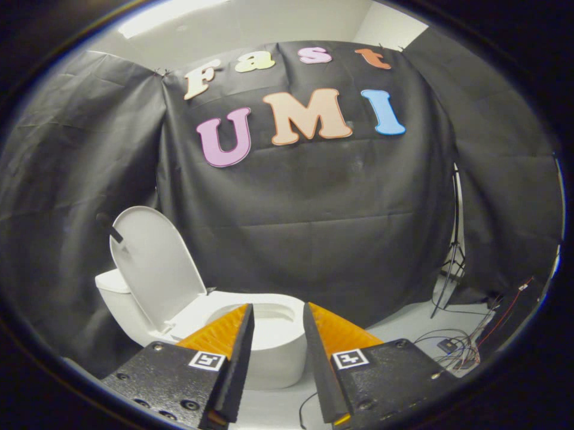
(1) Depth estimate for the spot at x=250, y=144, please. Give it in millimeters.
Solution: 789
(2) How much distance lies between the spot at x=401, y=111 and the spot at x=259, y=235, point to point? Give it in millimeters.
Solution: 953
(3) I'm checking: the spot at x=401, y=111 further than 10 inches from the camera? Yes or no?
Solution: yes
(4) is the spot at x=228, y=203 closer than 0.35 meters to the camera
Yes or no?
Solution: no
